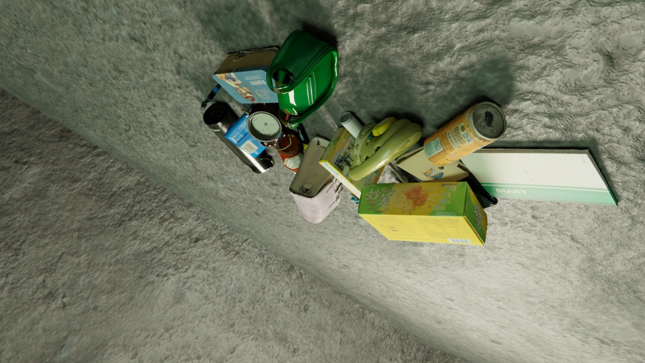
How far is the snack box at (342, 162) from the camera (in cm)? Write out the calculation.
Edge pixels: (330, 140), (376, 183)
Physical size ≈ 12.9 cm
Size in the image = sqrt((376 - 330)^2 + (183 - 140)^2) = 63 px
Focal length ≈ 460 px
Distance from the camera = focal length * physical size / size in the image = 460 * 12.9 / 63 = 94.2 cm
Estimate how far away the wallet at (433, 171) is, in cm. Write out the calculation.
Edge pixels: (400, 156), (464, 178)
Physical size ≈ 11.9 cm
Size in the image = sqrt((464 - 400)^2 + (178 - 156)^2) = 68 px
Distance from the camera = focal length * physical size / size in the image = 460 * 11.9 / 68 = 80.5 cm
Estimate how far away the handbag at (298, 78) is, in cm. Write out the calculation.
Edge pixels: (330, 44), (283, 123)
Physical size ≈ 14.2 cm
Size in the image = sqrt((330 - 283)^2 + (123 - 44)^2) = 92 px
Distance from the camera = focal length * physical size / size in the image = 460 * 14.2 / 92 = 71.0 cm
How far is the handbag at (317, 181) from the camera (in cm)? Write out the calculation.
Edge pixels: (329, 140), (299, 210)
Physical size ≈ 17.5 cm
Size in the image = sqrt((329 - 299)^2 + (210 - 140)^2) = 76 px
Distance from the camera = focal length * physical size / size in the image = 460 * 17.5 / 76 = 105.9 cm
